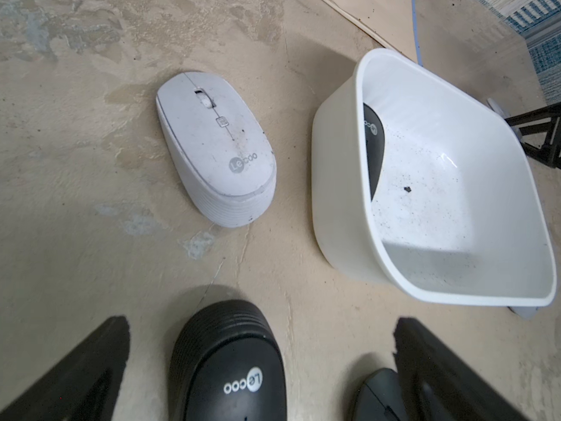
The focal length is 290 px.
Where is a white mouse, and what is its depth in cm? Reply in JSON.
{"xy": [216, 139], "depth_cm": 16.6}
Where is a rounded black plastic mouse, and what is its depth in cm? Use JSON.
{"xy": [228, 391], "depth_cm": 13.1}
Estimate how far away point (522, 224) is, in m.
0.284
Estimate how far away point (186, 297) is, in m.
0.162
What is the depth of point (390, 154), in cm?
28.6
